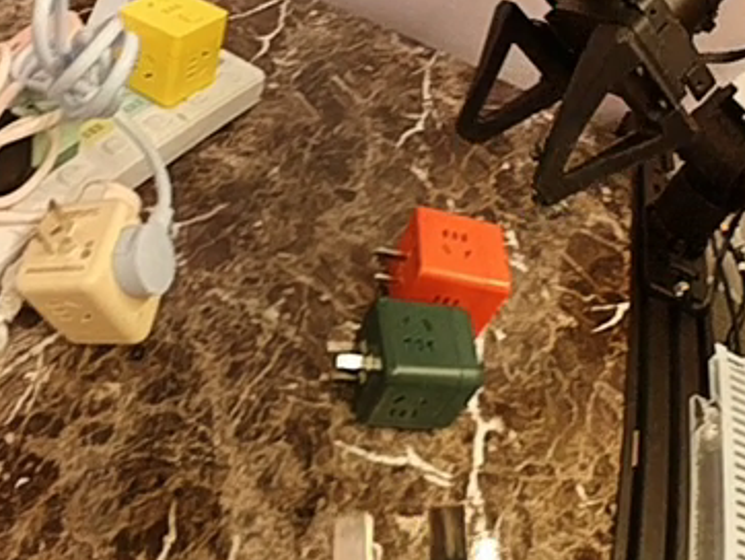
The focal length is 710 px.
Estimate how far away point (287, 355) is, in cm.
41.2
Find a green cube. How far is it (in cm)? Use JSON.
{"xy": [424, 381], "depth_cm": 36.9}
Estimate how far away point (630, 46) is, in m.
0.266
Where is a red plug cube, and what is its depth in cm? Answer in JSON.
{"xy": [447, 262], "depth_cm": 42.2}
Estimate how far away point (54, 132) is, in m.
0.369
